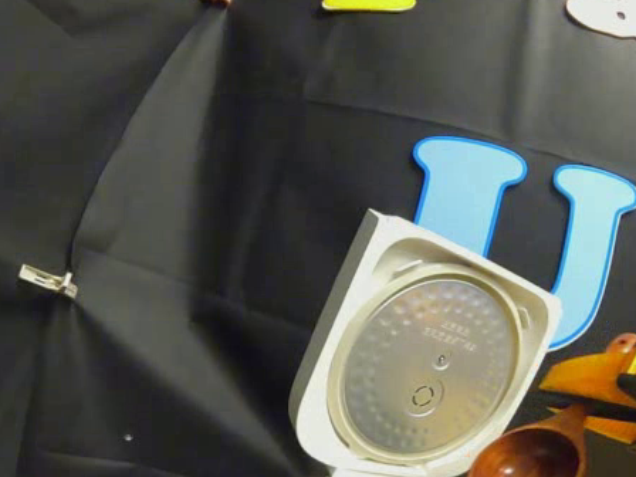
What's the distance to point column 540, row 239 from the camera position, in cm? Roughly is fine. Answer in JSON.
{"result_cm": 58}
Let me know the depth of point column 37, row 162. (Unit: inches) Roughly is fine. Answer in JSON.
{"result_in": 22}
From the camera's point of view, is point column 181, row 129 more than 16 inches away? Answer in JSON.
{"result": true}
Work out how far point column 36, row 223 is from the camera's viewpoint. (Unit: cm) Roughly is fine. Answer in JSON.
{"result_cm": 56}
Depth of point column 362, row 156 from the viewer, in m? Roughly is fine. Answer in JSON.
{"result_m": 0.70}
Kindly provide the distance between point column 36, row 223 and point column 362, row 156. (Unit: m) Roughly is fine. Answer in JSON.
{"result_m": 0.50}
